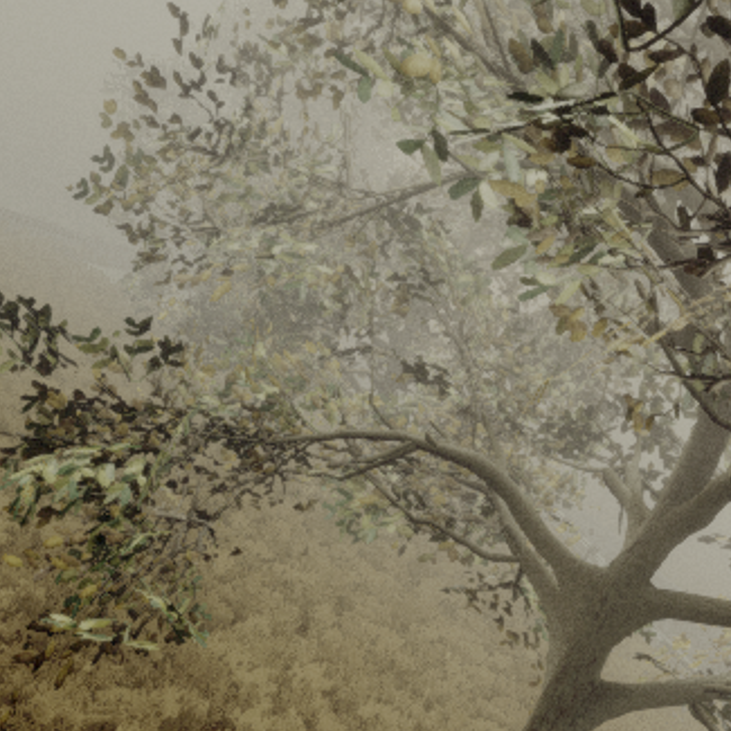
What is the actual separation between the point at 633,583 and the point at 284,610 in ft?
18.9

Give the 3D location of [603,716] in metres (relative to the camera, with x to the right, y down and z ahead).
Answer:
(2.19, 3.18, 6.47)

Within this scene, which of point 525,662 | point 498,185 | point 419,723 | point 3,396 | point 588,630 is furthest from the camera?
point 3,396

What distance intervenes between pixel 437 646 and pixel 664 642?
13.1 meters

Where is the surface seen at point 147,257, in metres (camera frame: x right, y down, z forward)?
(-2.44, -1.23, 8.31)

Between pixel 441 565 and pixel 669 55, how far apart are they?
51.9ft

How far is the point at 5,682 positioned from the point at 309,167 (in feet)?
20.4

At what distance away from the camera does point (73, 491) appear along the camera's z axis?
17.7 feet

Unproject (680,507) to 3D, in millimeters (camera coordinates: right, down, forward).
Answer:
(2751, 1223, 6101)

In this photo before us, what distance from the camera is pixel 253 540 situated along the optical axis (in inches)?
525

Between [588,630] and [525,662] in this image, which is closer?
[588,630]

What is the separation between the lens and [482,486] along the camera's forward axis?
8.77m

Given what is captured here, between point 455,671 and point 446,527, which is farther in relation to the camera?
point 455,671

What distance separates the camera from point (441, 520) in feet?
26.0

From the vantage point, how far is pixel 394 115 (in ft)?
11.9

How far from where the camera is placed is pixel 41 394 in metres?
6.98

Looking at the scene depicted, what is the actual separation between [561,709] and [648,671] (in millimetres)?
12676

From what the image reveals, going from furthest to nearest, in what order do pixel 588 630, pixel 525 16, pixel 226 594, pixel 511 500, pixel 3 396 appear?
pixel 3 396, pixel 226 594, pixel 525 16, pixel 511 500, pixel 588 630

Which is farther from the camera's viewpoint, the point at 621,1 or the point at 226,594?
the point at 226,594

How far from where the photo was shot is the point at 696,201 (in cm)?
686

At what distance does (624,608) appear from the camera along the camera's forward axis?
6228 millimetres

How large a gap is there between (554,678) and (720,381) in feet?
13.6
